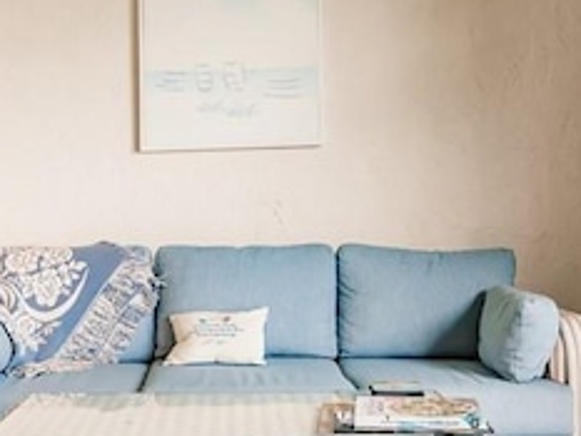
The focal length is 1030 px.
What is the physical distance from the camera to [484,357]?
3260 mm

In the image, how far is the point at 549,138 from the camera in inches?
156

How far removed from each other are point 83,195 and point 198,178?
0.44 metres

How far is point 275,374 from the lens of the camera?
3.23 m

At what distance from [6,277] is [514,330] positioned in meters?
1.62

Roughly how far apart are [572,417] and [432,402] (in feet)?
3.80

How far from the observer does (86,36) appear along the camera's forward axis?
155 inches

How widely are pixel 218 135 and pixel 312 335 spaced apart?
875 mm

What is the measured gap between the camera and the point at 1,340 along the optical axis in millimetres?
3164

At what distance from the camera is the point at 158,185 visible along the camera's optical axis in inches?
155

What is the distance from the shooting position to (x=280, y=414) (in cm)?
210

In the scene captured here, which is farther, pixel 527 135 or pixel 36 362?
pixel 527 135

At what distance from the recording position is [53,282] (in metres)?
3.41

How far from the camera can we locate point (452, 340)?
3.54 m

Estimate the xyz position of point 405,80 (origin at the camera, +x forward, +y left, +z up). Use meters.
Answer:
(3.97, -0.44, 0.52)

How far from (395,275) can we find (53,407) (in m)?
1.66

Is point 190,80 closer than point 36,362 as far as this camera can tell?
No

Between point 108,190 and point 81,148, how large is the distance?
0.63ft

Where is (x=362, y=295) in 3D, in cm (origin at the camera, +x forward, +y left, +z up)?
(360, -25, -27)

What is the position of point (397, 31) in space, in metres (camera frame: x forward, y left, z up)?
(3.97, -0.41, 0.71)
